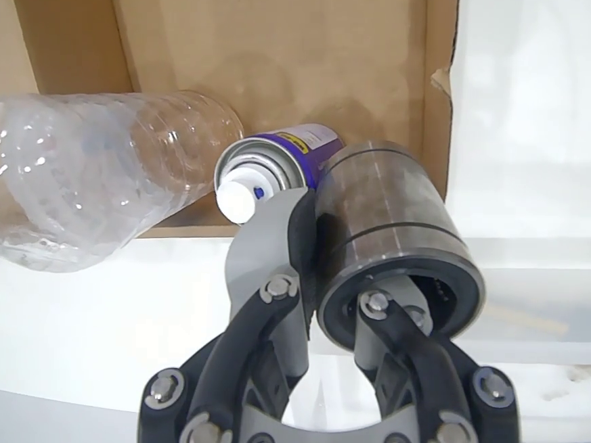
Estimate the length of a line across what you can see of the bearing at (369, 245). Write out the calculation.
True span: about 5.3 cm
Edge pixels: (314, 252), (458, 234)
Apparent span = sqrt((458 - 314)^2 + (252 - 234)^2) = 145 px
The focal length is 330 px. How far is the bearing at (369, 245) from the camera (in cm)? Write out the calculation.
Distance from the camera = focal length * true span / apparent span = 330 * 5.3 / 145 = 12.1 cm
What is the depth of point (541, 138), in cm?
20.9
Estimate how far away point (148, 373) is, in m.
0.347
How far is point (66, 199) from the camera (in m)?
0.108
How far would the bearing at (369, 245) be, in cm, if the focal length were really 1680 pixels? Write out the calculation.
Distance from the camera = focal length * true span / apparent span = 1680 * 5.3 / 145 = 61.4 cm
